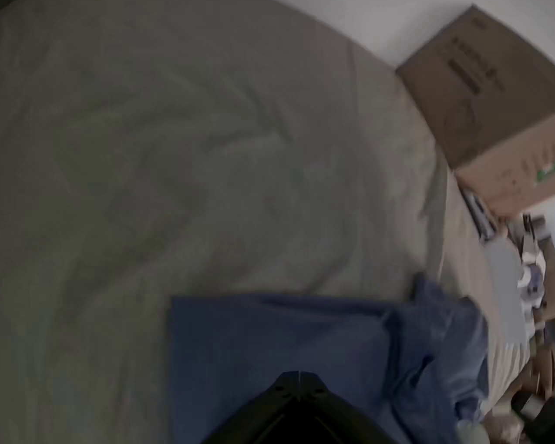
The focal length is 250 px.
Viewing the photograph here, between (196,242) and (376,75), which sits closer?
(196,242)

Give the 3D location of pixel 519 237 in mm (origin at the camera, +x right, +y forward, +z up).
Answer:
(1025, 713, -9)

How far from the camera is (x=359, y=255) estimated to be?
226 mm

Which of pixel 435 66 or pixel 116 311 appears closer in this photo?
pixel 116 311

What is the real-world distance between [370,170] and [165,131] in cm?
24.3

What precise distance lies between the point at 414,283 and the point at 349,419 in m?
0.242

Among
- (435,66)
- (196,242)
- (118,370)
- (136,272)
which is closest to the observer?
(118,370)

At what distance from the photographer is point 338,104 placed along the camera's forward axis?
1.157 feet

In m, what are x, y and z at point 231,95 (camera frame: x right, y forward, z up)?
(-0.051, 0.247, 0.138)

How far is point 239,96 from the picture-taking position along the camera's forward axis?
251 millimetres

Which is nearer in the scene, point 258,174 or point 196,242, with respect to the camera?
point 196,242

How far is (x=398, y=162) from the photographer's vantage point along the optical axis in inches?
14.42

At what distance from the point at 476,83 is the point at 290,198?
0.789 m

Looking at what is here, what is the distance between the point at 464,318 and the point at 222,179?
1.038 feet

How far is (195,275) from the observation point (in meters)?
0.149

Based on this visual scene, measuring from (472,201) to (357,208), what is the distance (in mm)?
515

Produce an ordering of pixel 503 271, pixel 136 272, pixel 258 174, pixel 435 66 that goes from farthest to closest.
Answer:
pixel 435 66
pixel 503 271
pixel 258 174
pixel 136 272

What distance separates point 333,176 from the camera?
25.9cm

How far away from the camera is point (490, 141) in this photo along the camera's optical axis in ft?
1.575

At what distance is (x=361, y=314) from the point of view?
194 millimetres

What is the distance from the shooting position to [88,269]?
0.392 feet

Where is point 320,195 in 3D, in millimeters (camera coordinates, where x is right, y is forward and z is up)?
(40, 236, 26)

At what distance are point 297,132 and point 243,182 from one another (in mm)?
105
